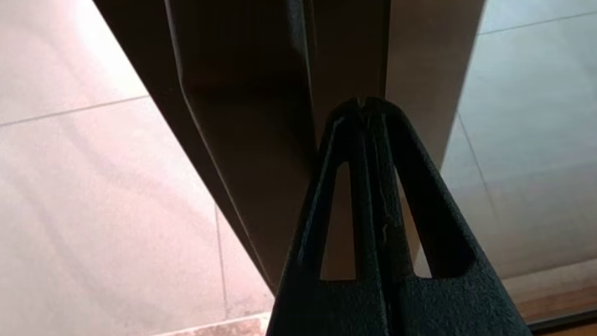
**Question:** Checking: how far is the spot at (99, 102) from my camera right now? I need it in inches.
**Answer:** Roughly 52.5 in.

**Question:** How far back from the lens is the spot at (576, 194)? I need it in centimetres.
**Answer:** Its depth is about 114.5 cm.

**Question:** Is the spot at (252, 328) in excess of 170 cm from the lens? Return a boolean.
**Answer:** False

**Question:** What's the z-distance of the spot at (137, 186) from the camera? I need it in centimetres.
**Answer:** The camera is 123.8 cm from the spot at (137, 186).

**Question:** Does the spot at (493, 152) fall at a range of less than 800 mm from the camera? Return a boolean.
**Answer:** False

